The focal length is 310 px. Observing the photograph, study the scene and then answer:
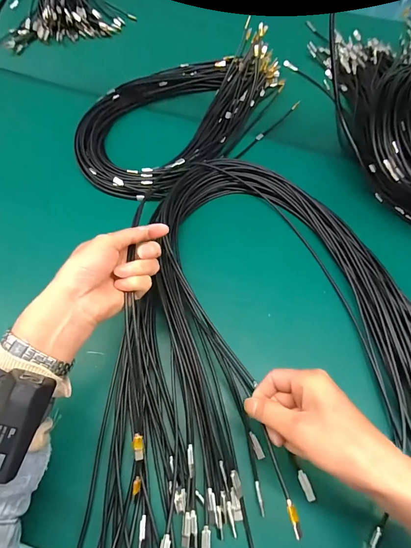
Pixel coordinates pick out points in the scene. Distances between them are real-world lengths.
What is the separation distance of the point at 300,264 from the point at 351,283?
0.234ft

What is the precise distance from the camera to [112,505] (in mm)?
295

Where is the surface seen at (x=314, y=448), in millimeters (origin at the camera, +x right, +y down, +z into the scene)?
(79, 127, 227)

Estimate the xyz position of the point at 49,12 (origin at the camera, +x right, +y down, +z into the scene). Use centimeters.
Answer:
(-35.3, -59.3, 70.5)

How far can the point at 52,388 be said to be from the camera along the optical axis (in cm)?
22.8

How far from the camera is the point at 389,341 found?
0.370m

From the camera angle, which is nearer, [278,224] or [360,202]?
[278,224]

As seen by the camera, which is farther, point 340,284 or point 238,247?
point 238,247

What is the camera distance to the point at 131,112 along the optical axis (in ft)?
1.940

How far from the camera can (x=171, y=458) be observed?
1.011 feet

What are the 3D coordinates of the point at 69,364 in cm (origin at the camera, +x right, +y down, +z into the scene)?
(-11.5, 7.7, 26.5)

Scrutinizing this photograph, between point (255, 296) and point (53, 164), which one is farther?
point (53, 164)

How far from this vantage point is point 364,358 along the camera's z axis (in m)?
0.375

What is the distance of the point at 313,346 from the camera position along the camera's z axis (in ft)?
1.326

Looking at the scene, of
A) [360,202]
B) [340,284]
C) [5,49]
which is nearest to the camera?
[340,284]

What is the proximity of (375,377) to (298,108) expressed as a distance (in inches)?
19.72

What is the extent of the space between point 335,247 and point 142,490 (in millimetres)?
371

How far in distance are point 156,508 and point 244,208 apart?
389mm

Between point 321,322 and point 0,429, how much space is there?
0.355m

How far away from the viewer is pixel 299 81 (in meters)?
0.649

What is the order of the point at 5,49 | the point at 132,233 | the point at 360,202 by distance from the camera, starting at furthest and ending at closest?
the point at 5,49
the point at 360,202
the point at 132,233

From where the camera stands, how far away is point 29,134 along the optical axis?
0.710m

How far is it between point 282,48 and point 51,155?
0.604m
